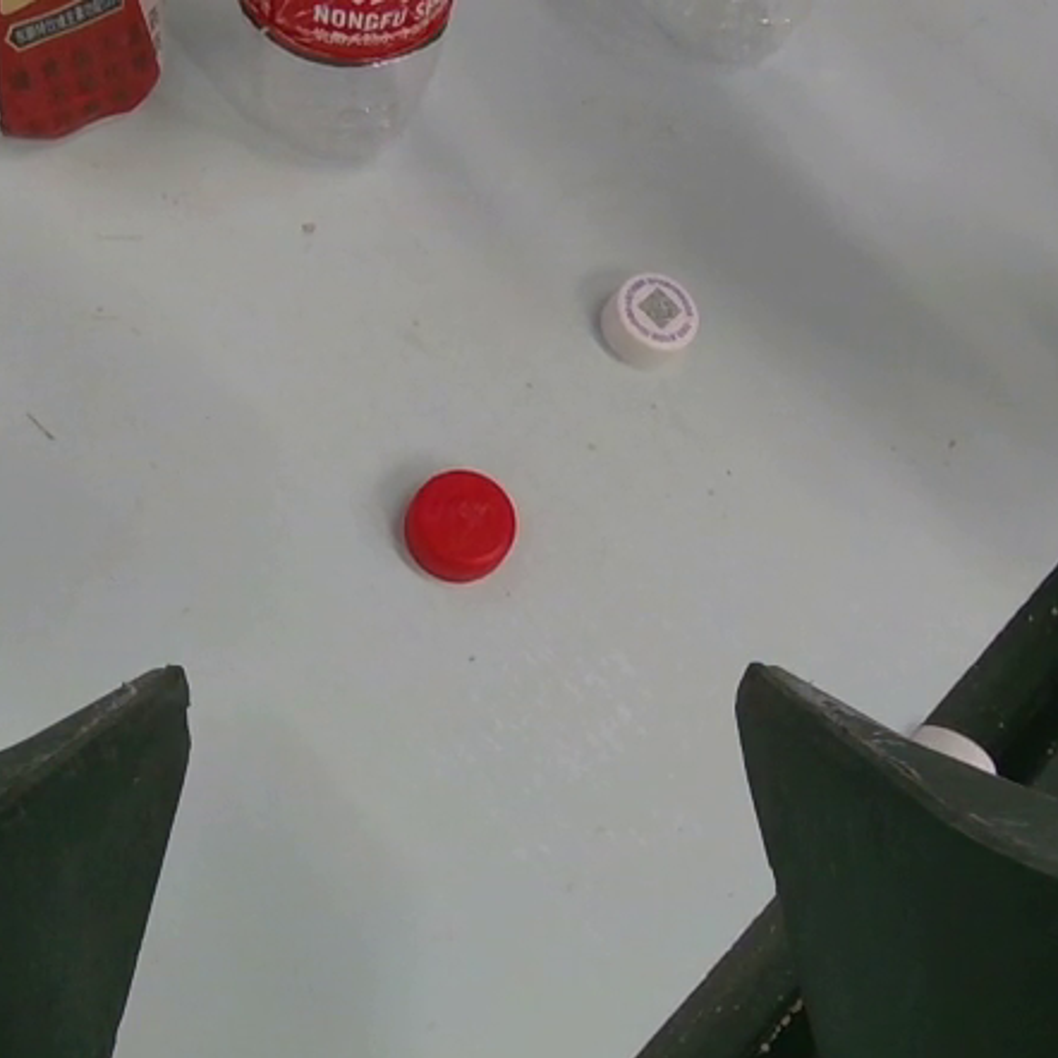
Q1. To close the gap between the red cap at pixel (x=458, y=527) and the white cap at pixel (x=649, y=321) by moving only the red cap at pixel (x=458, y=527), which way should the arm slide it in the image, right or left?
A1. right

Q2. A horizontal scan of the image sees the white cap at pixel (x=649, y=321) before the red cap at pixel (x=458, y=527). At which edge, left or right, does the scan finish?
A2. left

